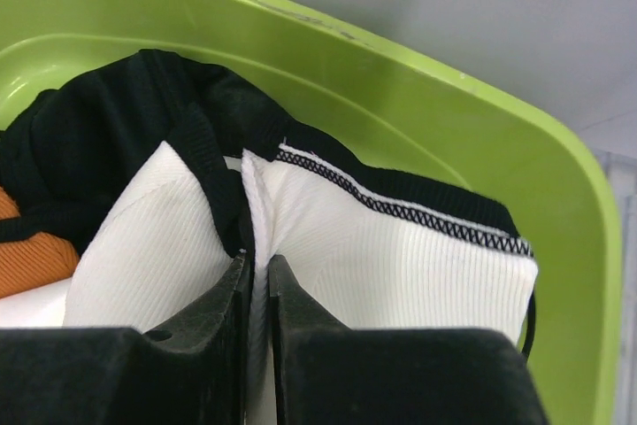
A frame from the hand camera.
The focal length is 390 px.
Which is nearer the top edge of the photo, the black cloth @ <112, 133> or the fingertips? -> the black cloth @ <112, 133>
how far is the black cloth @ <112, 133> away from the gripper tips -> 3.4 in
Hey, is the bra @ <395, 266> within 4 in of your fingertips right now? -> yes
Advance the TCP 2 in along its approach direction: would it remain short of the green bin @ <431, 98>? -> yes
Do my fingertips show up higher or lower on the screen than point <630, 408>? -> higher
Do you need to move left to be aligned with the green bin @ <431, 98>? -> no
